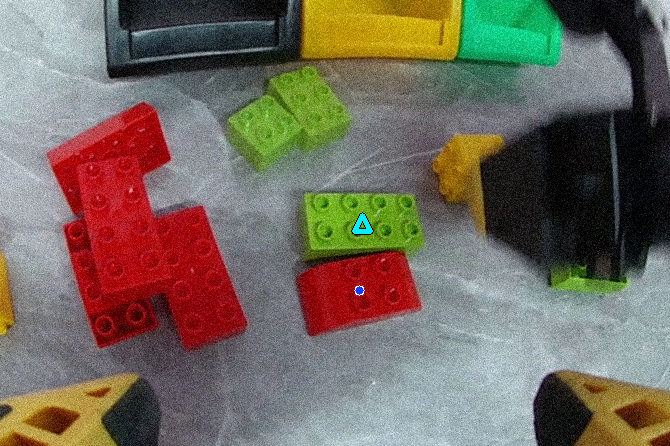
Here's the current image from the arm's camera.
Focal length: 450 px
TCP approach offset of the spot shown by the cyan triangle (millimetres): 140
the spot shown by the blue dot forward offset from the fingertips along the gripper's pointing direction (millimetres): 109
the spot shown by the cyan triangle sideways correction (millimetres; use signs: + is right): +5
